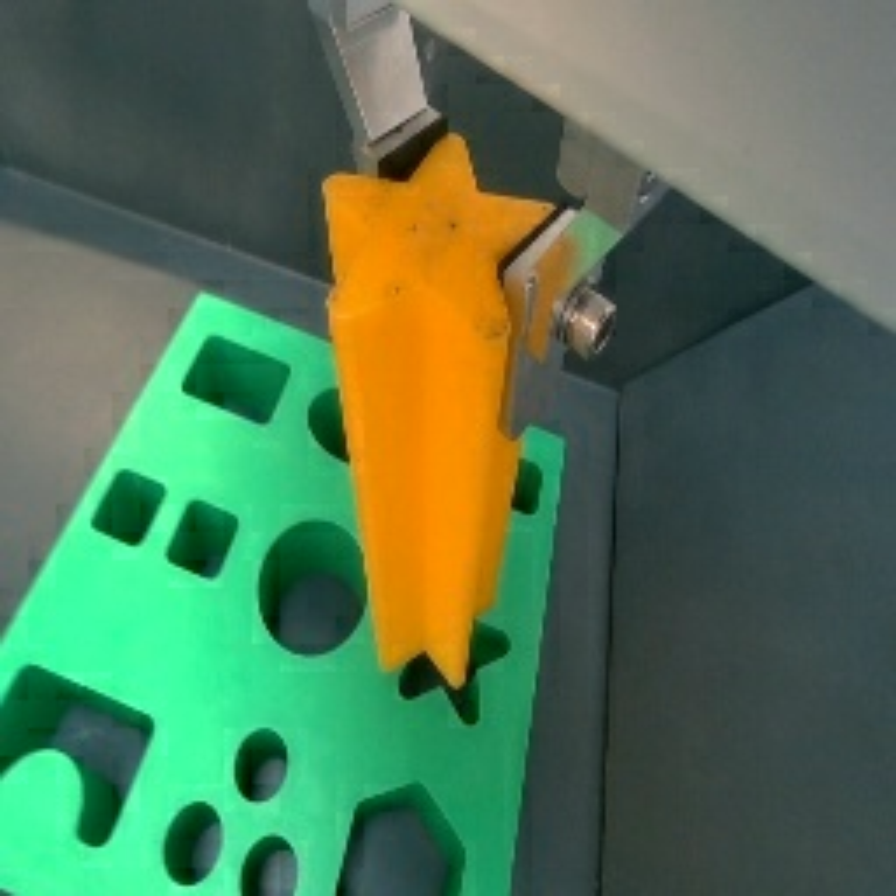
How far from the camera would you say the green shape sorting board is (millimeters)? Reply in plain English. I'd say 235 millimeters.
